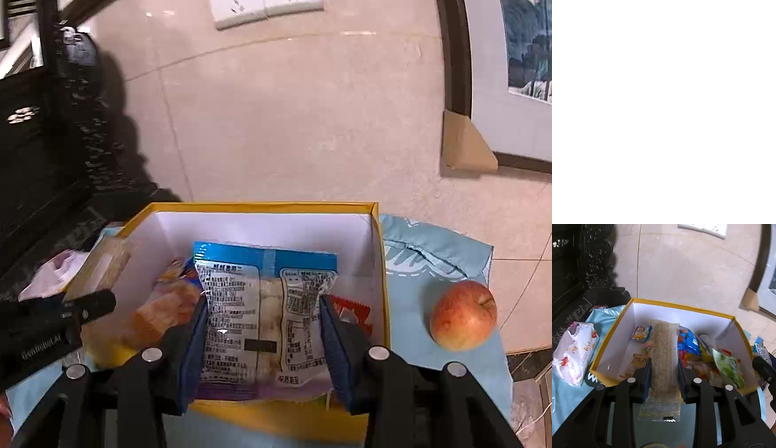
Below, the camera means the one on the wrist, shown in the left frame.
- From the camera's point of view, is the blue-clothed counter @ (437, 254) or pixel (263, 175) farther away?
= pixel (263, 175)
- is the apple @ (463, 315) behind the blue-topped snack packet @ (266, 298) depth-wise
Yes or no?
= Yes.
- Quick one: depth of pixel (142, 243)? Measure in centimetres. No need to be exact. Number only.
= 37
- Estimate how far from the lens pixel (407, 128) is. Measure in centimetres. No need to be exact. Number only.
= 37
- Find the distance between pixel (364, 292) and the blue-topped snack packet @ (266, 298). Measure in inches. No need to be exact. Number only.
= 10
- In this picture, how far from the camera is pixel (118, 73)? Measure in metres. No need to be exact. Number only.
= 0.42
